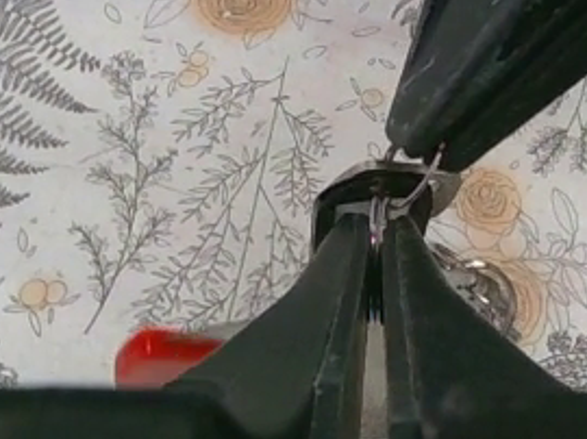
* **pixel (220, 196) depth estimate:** 0.331 m
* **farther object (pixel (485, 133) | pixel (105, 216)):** pixel (105, 216)
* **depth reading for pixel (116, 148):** 0.341 m
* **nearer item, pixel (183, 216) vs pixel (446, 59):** pixel (446, 59)
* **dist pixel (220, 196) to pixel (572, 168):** 0.140 m
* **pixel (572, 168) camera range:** 0.330 m
